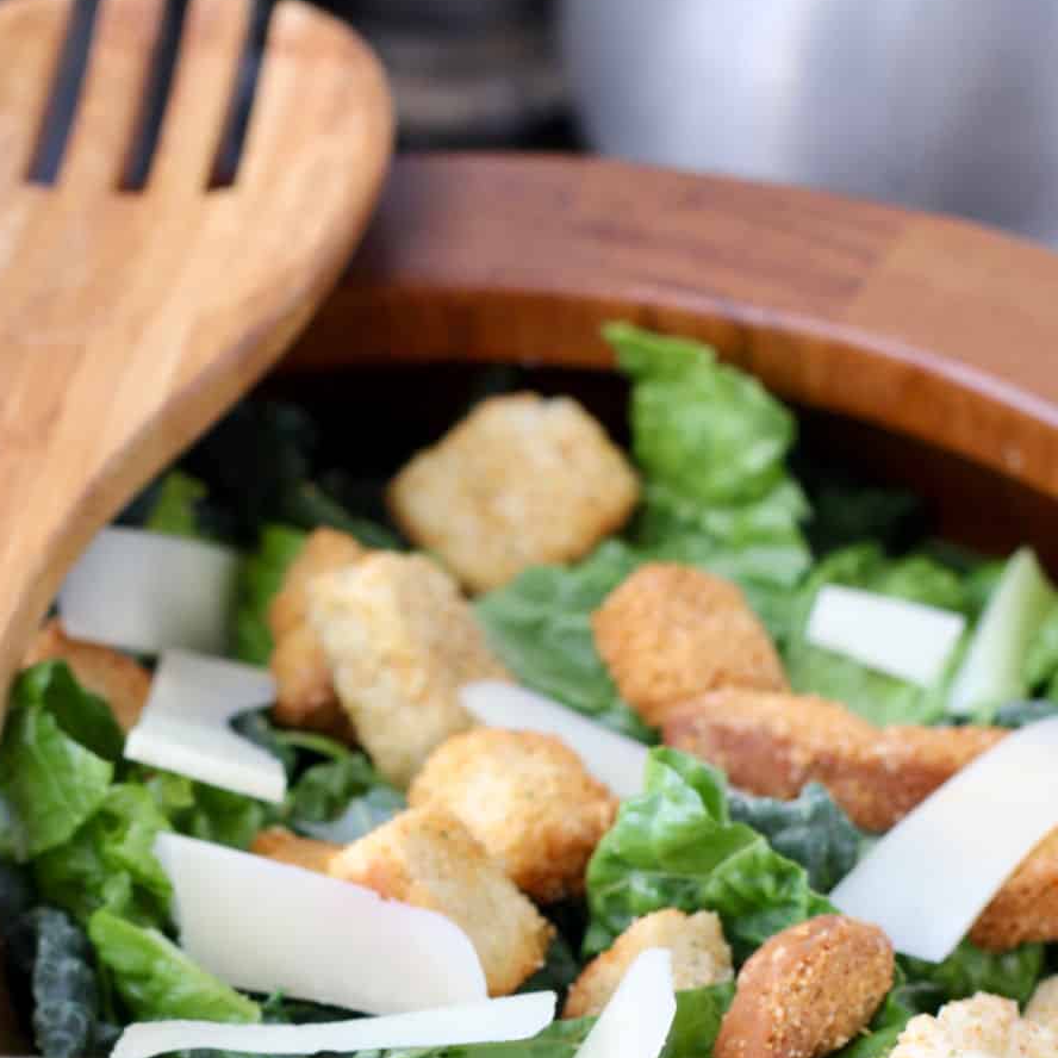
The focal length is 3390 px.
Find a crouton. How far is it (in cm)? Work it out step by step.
Position in the image: (821, 750)
Edges: (663, 728), (958, 771)
Apparent size = sqrt((958 - 663)^2 + (771 - 728)^2) = 298 px
Physical size ≈ 3.8 cm
Distance from the camera = focal length * physical size / apparent size = 3390 * 3.8 / 298 = 43.2 cm
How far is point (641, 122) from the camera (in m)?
0.588
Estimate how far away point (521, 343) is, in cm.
49.5
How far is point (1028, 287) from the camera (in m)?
0.473
